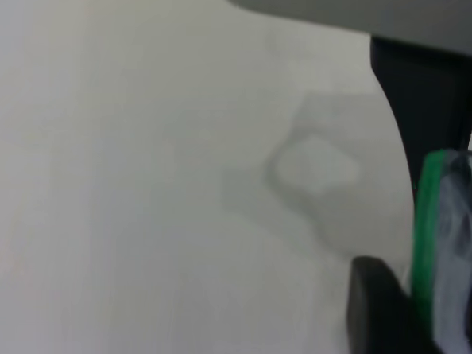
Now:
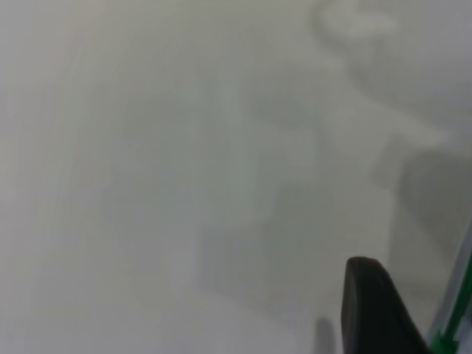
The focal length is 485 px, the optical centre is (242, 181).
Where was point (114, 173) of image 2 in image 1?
[105, 320]
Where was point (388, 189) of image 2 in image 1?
hidden
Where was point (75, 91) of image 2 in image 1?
[54, 239]
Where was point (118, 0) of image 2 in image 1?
[73, 132]
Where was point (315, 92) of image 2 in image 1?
[274, 195]
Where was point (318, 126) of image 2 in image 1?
[282, 232]
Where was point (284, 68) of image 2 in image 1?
[240, 175]
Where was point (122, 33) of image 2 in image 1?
[85, 167]
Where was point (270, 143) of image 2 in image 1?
[241, 260]
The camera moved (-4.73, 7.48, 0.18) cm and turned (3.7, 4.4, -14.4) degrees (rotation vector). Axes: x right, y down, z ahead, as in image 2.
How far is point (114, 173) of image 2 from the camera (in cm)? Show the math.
Same point in image 1: (105, 320)
Lens distortion: small
Corrected for the turn = (105, 320) rotated by (-3.7, -4.4, 14.4) degrees = (25, 313)
Parallax in y = 313 - 173 = 140 px
Pixels from centre = 313 - 181 = 132 px
Depth = (focal length × move down - pixels from centre × move ahead) / parallax = (485 × 7.48 - 132 × 0.18) / 140 = (3627.8 - 23.76) / 140 = 3604.04 / 140 = 25.7 cm
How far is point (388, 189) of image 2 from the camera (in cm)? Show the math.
Same point in image 1: hidden, so can't triangulate
Estimated depth ≈ 22.8 cm
